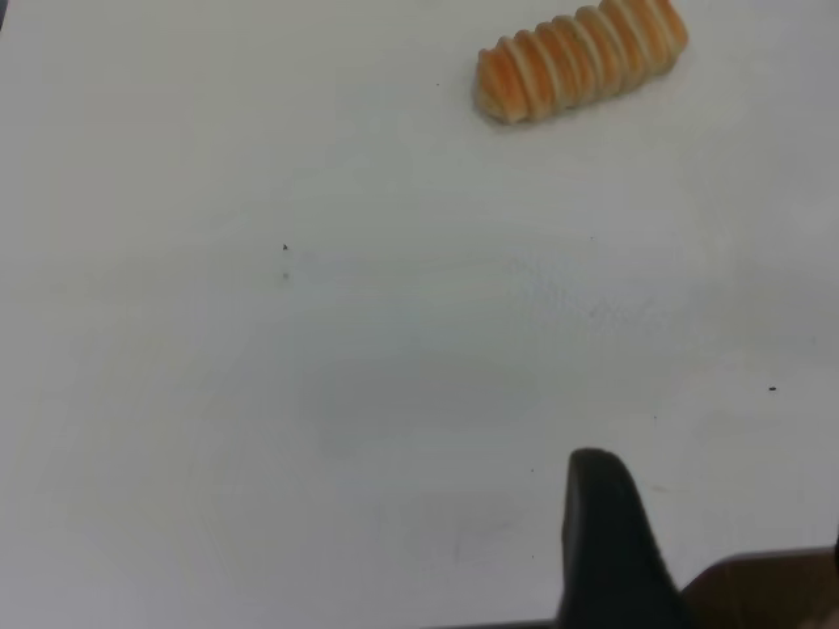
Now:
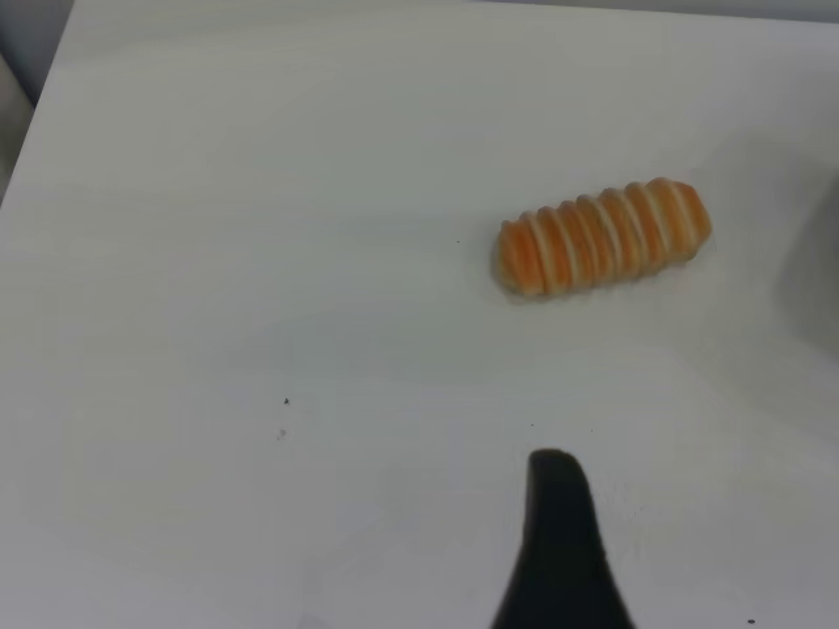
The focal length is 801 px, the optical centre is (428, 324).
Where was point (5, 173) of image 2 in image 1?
out of view
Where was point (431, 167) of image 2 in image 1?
[403, 16]
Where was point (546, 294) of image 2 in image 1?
[530, 117]
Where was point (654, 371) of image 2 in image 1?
[646, 178]
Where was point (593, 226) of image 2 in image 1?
[570, 40]
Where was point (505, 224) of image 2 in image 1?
[482, 53]
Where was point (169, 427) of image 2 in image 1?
[172, 280]
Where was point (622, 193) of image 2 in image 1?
[596, 8]
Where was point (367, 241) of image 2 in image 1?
[347, 91]
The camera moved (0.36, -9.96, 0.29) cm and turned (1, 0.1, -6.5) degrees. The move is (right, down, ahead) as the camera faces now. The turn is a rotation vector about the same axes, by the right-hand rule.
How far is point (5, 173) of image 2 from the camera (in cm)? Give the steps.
In image 1: out of view, so can't triangulate
Depth by eye ≈ 74.0 cm
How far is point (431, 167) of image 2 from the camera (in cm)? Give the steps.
In image 1: (403, 16)
Lens distortion: small
Corrected for the turn = (403, 16) rotated by (-1, -0.1, 6.5) degrees = (436, 31)
Shift in y = 31 - 167 = -136 px
Pixels from centre = 31 - 324 = -293 px
Depth = (focal length * move down - pixels from centre * move ahead) / shift = (801 * (-9.96) - (-293) * 0.29) / (-136) = (-7977.96 - (-84.97)) / (-136) = -7892.99 / (-136) = 58.0 cm
